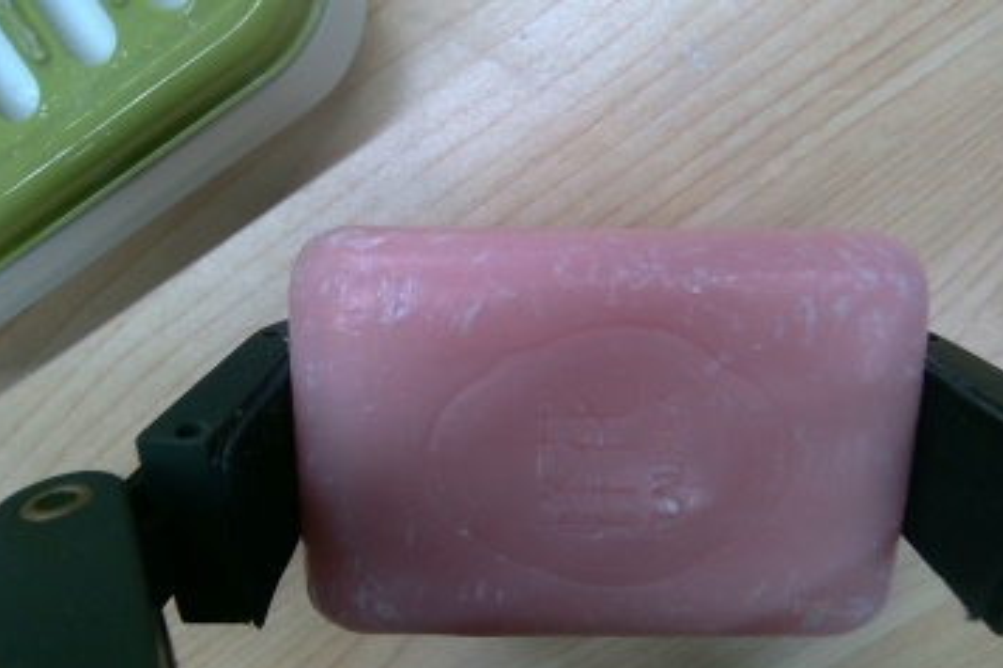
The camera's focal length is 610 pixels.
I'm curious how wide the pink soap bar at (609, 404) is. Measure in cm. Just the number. 4.7
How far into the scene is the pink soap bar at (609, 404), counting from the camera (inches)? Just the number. 2.6
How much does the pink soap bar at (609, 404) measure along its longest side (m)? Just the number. 0.071
